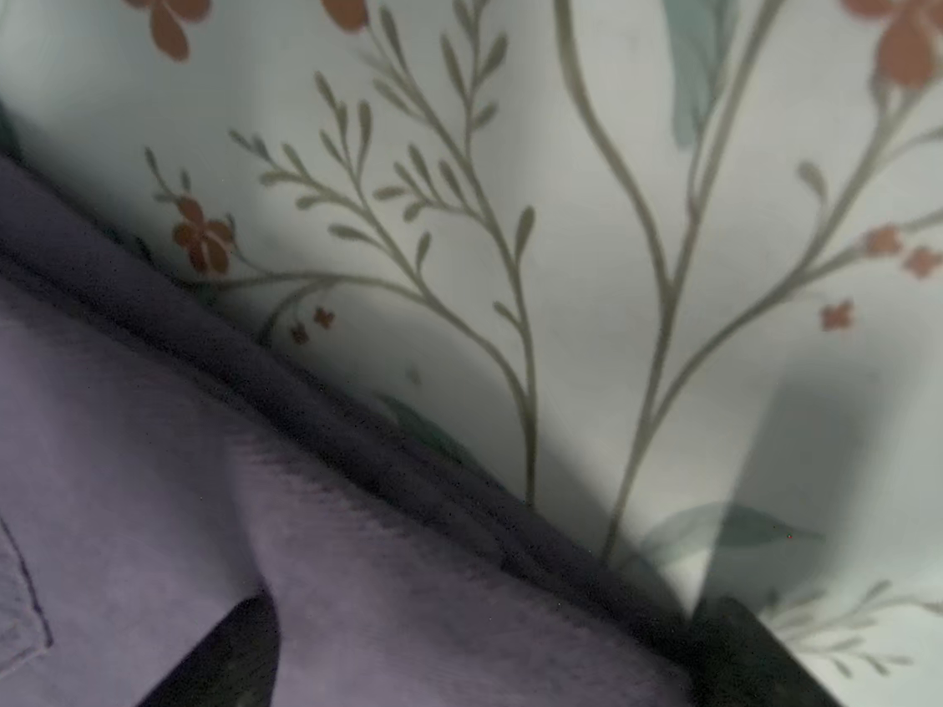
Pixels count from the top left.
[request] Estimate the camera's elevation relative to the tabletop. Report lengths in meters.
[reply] 0.074 meters.
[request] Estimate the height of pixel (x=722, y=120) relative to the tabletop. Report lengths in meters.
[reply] 0.000 meters.
